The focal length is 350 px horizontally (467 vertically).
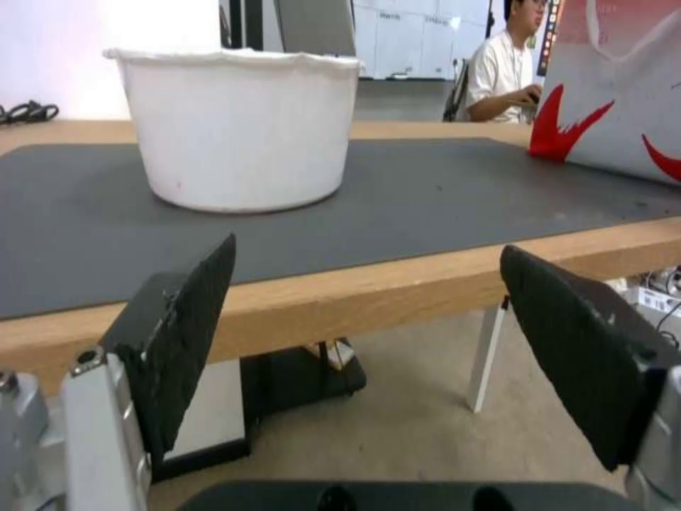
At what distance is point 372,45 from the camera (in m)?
2.856

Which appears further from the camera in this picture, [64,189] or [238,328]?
[64,189]

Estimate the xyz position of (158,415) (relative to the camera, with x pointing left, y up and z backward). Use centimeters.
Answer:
(4.4, -2.8, -8.3)

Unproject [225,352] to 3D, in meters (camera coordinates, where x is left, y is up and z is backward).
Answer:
(0.066, -0.040, -0.198)

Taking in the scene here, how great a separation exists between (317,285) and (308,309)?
15 millimetres

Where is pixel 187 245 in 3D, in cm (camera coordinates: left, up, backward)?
(10.7, 0.7, -24.2)

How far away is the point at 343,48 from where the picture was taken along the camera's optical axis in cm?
177.0

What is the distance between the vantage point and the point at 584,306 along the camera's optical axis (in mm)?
87

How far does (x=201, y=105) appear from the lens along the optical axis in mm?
247

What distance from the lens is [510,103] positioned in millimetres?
1885

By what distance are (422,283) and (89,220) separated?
0.842ft

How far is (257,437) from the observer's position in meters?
1.129

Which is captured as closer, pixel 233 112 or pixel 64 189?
pixel 233 112

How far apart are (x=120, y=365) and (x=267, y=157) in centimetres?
21.3

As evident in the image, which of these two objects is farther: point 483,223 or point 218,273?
point 483,223

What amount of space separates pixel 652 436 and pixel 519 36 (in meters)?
2.448

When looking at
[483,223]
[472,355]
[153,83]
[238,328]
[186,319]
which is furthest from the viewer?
[472,355]

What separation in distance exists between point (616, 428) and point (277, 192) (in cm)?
25.3

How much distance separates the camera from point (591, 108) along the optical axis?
48.5 centimetres

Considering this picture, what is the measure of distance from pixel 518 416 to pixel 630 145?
0.995m

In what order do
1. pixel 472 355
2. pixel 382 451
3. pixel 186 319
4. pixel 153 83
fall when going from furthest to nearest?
pixel 472 355, pixel 382 451, pixel 153 83, pixel 186 319

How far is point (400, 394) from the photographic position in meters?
1.303

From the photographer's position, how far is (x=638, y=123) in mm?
444
